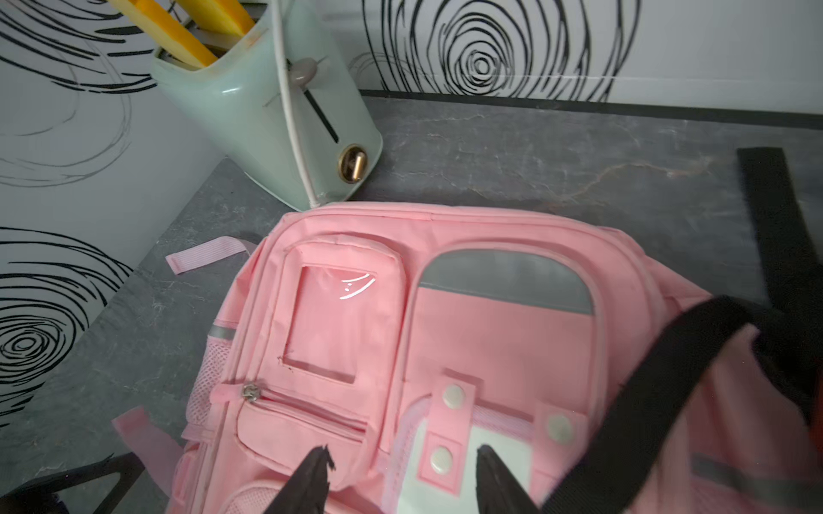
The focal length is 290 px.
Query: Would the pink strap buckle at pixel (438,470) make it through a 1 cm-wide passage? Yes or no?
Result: no
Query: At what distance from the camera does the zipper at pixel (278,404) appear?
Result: The estimated depth of the zipper at pixel (278,404) from the camera is 21.2 cm.
